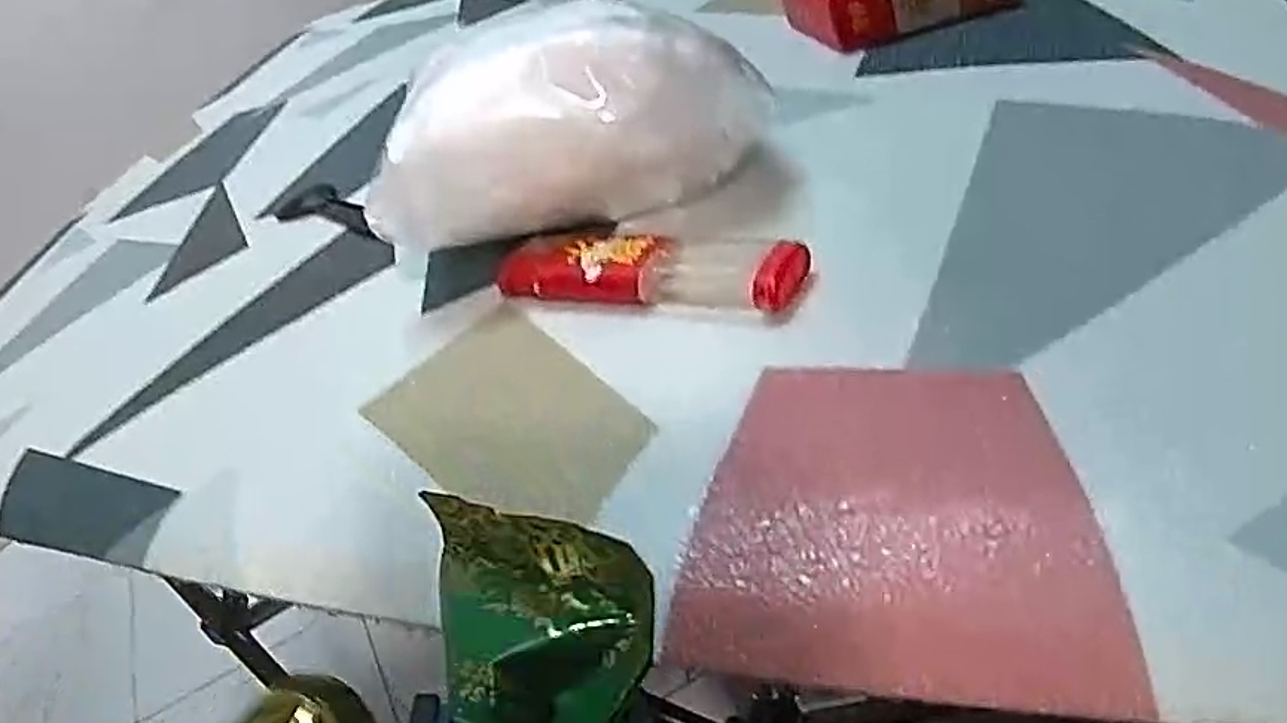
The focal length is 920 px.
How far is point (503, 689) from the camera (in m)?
0.109
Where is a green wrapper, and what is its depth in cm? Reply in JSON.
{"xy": [545, 601], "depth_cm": 11.4}
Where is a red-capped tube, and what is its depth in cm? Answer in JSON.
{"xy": [728, 272], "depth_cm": 21.1}
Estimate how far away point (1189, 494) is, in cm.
12.5
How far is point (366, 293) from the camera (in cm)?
28.9
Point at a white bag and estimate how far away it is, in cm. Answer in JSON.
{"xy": [570, 112], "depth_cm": 21.4}
